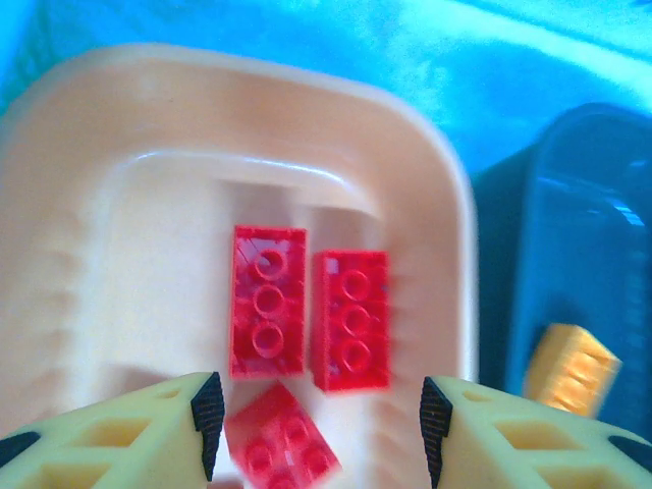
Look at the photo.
### I need the distance from the fingertips to the red legos at (268,300).
A. 0.171 m
B. 0.081 m
B. 0.081 m

